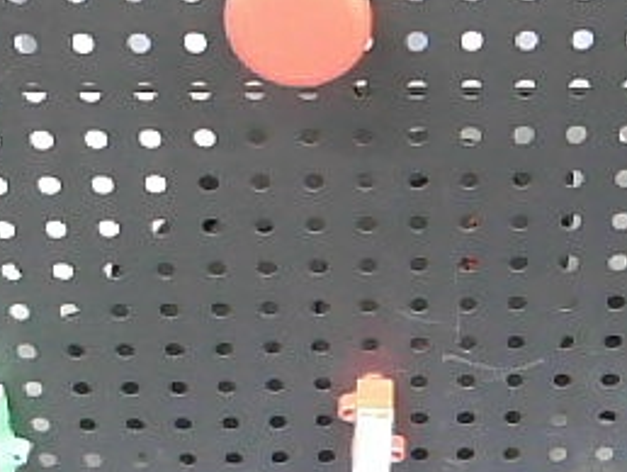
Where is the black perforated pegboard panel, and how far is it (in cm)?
(273, 69), 31.9 cm
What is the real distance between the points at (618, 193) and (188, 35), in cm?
13.7
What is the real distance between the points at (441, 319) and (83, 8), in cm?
14.9
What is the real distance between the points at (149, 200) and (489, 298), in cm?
11.1
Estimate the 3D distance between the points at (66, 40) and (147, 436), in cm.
14.9
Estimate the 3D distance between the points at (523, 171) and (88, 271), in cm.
13.9
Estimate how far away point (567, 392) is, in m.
0.400
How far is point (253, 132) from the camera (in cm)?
35.2
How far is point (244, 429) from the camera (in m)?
0.405
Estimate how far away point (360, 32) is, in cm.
31.6
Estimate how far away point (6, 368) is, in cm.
39.4
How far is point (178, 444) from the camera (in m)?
0.407
